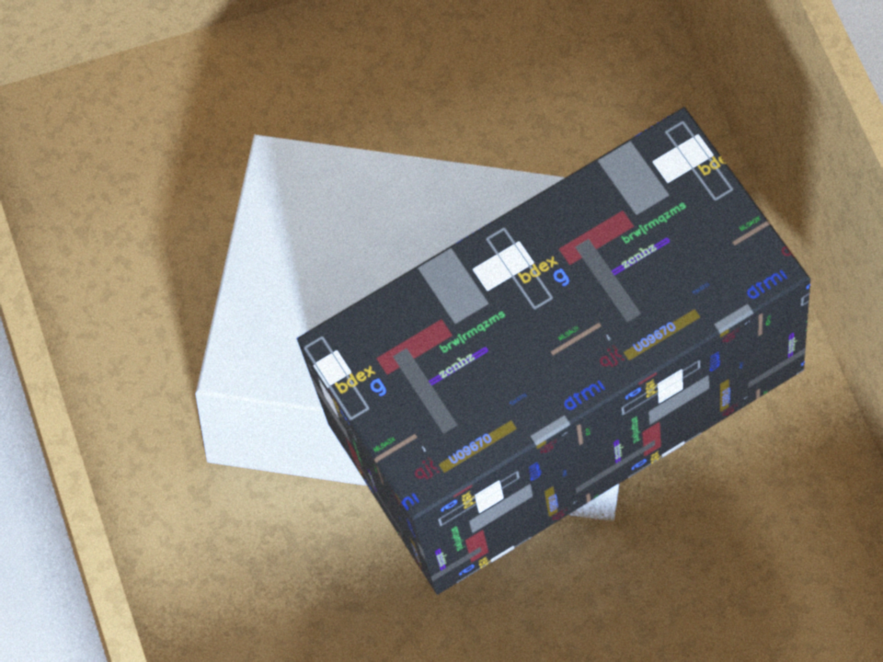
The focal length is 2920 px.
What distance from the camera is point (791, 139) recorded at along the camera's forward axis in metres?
0.918

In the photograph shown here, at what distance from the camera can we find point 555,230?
820 mm

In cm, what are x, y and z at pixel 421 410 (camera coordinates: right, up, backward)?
(-0.5, -2.2, -80.4)

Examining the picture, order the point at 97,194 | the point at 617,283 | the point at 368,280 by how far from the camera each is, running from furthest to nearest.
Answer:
the point at 97,194, the point at 368,280, the point at 617,283

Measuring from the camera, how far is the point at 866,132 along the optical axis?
0.845 metres

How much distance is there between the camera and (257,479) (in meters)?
0.923

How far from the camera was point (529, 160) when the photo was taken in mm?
978

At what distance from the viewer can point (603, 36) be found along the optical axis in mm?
1001

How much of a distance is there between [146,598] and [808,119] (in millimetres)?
252

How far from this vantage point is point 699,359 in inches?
32.06

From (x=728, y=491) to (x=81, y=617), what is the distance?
206 mm

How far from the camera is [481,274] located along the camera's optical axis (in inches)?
32.18

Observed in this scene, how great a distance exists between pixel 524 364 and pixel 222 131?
216 mm

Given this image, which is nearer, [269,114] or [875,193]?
[875,193]

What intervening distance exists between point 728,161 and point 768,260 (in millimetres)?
170

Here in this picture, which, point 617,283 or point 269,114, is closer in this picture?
point 617,283

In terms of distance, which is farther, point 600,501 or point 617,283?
point 600,501

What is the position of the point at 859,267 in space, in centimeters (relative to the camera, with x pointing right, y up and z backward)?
(12.7, 1.9, -88.8)

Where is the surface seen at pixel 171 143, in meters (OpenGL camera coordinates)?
(-0.091, 0.063, -0.981)

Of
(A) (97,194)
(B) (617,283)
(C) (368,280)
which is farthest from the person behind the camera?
(A) (97,194)

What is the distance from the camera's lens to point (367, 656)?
89.4 centimetres

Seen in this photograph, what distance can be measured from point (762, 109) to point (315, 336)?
200mm

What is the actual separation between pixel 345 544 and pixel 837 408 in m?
0.164
